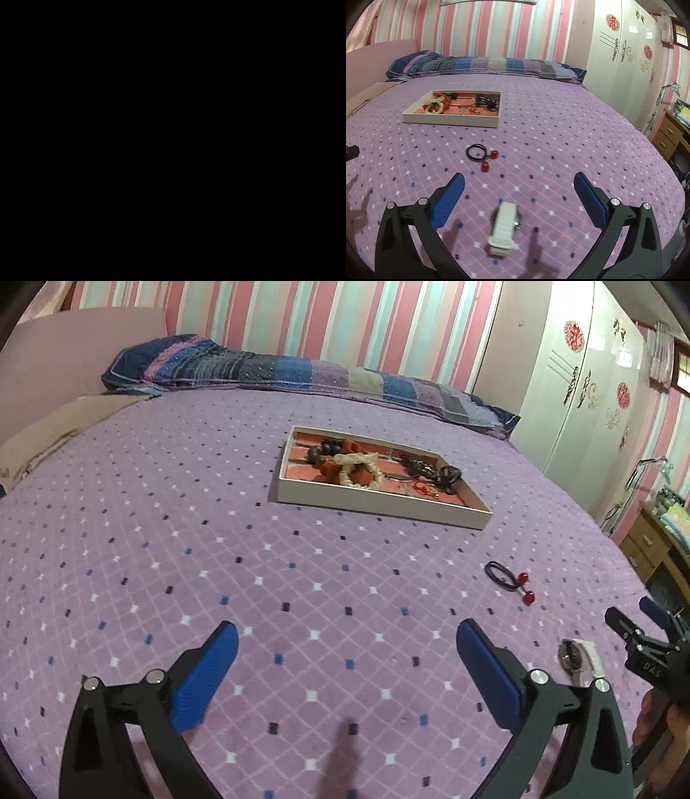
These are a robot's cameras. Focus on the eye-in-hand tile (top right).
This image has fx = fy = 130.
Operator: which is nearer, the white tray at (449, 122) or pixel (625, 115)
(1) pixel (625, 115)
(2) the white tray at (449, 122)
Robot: 2
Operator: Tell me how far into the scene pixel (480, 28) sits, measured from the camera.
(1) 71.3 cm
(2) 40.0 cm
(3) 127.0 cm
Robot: 3
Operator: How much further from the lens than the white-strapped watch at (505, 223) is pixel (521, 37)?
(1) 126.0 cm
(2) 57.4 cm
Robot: 1
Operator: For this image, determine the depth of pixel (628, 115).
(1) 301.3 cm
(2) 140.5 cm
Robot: 2
